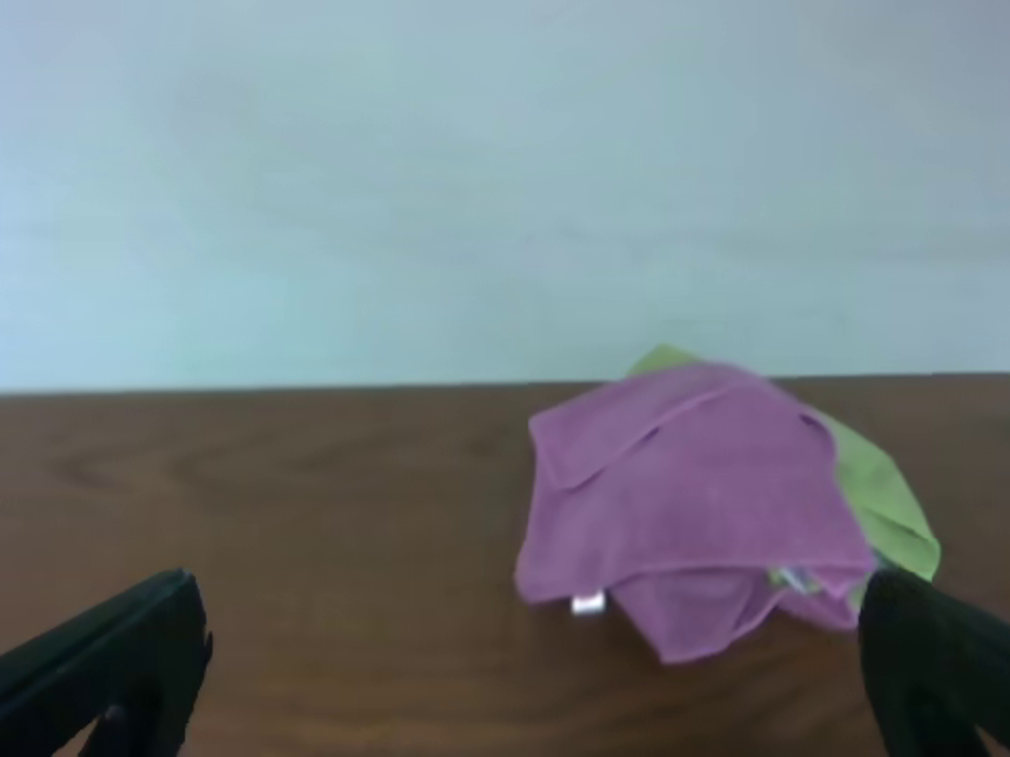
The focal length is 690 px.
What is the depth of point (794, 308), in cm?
66.6
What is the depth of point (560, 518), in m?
0.499
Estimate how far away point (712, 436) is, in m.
0.465
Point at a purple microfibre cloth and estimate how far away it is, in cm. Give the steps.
Position in the image: (689, 501)
Opposite edges: (524, 545), (833, 483)
Span in pixels = sqrt((833 - 524)^2 + (545 - 483)^2) = 315 px
Actual span ≈ 21.2 cm
Distance from the camera = focal length * actual span / span in pixels = 690 * 21.2 / 315 = 46.4 cm
